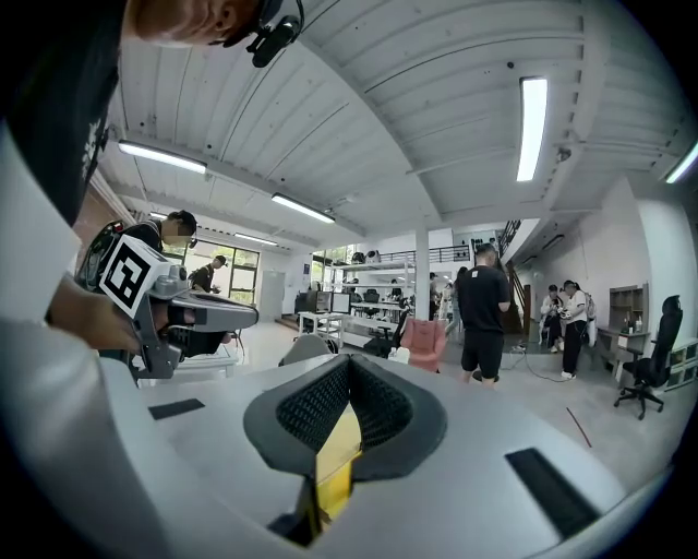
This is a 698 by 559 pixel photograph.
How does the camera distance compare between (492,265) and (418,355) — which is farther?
(418,355)

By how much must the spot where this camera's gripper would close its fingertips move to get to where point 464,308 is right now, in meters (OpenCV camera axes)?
(1.086, 0.267, 1.267)

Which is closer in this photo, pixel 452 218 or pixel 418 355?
pixel 418 355

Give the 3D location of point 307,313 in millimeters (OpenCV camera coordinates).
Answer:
(-880, 804, 3284)

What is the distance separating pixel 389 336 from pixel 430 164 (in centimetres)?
271.7

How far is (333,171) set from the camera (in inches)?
84.23

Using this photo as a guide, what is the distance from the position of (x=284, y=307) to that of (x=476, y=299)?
18.846 ft

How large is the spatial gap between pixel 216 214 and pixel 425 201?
4566 mm

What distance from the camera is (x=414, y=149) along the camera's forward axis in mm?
1581

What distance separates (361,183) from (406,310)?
205.9 cm

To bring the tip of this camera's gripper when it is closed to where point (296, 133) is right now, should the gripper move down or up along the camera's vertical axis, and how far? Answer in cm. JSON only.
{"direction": "up", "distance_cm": 162.2}

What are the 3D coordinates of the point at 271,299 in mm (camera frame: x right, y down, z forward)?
(-2781, 883, 5479)

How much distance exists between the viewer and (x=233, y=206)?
310.3 centimetres

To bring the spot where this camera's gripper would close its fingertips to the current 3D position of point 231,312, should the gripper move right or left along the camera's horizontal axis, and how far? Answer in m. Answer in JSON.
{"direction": "left", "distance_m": 0.128}

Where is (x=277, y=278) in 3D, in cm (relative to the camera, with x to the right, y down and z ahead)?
(-256.6, 15.3, 559.2)

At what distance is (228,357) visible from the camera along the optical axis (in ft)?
2.592

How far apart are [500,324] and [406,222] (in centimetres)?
285.8

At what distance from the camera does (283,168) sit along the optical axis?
2.053 meters

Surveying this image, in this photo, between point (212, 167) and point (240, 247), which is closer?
point (212, 167)

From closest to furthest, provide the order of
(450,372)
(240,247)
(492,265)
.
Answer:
(492,265), (450,372), (240,247)

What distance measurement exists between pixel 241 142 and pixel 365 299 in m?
4.550

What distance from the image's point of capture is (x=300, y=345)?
147.2cm

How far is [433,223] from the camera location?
3064 millimetres

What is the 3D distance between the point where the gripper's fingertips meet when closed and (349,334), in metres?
4.062

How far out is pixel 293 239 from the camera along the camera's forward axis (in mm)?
4805

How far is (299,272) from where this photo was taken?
19.563ft

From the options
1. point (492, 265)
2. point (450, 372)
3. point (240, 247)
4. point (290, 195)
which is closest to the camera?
point (492, 265)
